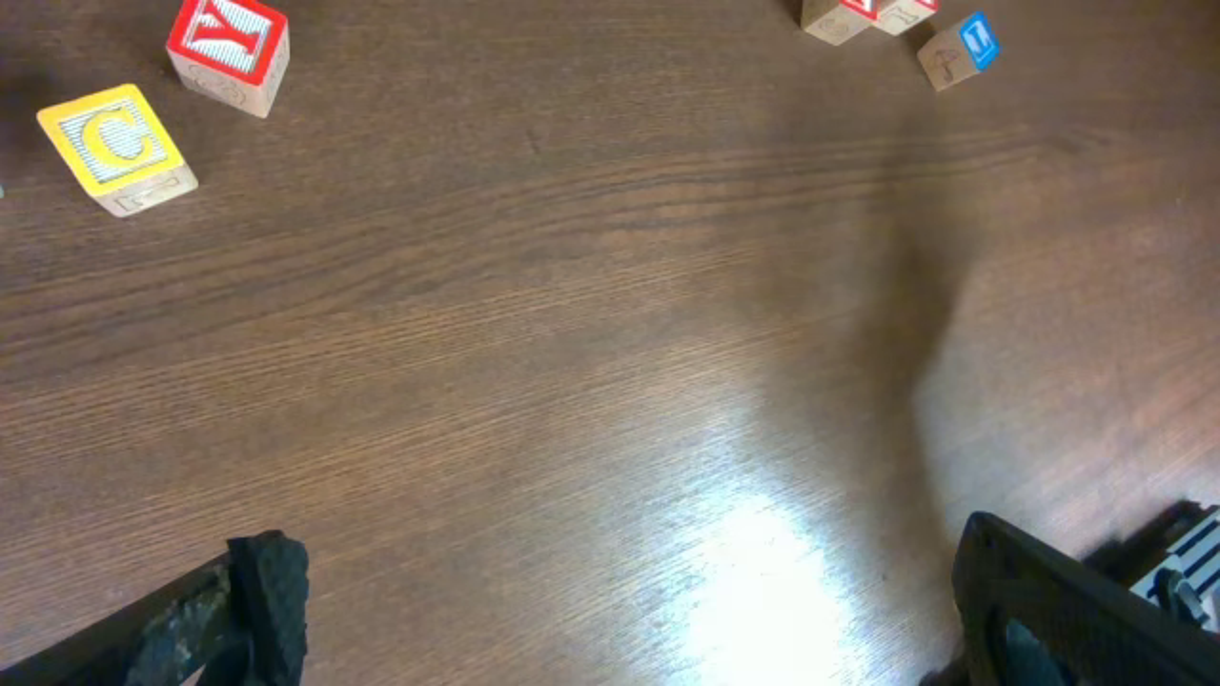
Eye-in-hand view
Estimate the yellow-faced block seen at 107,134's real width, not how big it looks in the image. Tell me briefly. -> 3 cm, roughly.
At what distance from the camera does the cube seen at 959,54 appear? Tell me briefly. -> Depth: 40 cm.
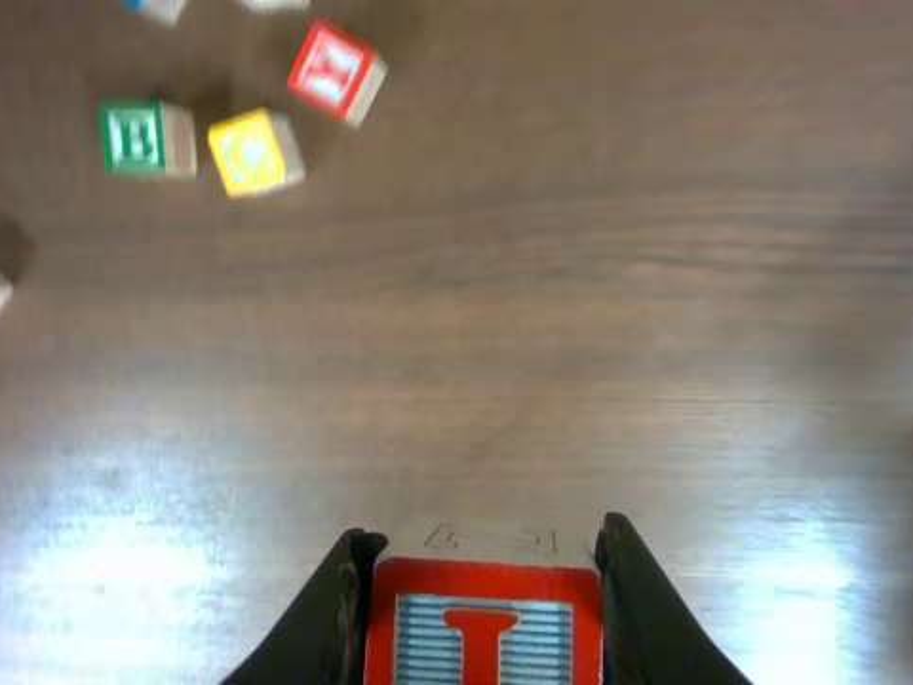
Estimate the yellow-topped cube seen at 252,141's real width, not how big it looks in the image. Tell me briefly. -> 4 cm, roughly.
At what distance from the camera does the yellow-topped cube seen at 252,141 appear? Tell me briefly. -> Depth: 28 cm.
